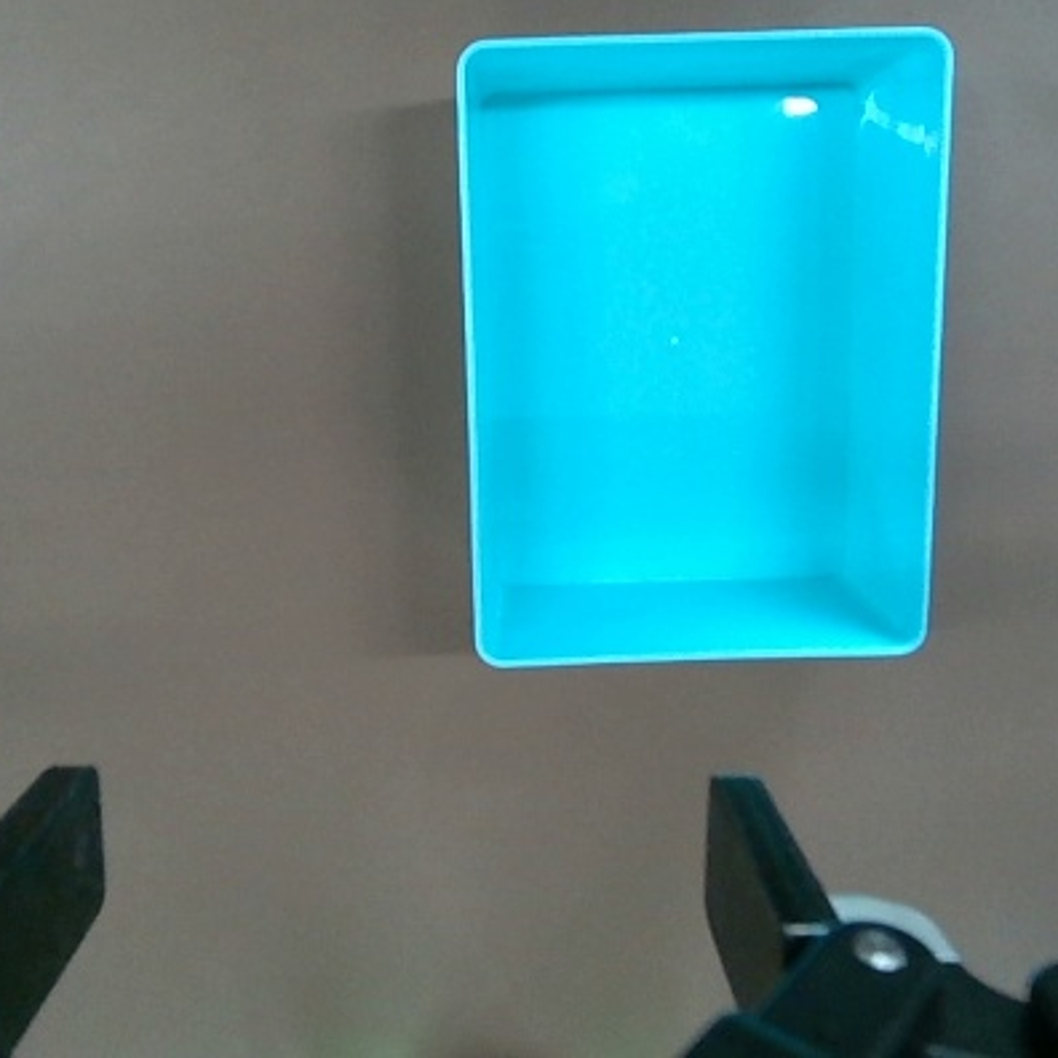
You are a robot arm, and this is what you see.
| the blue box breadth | 262 mm |
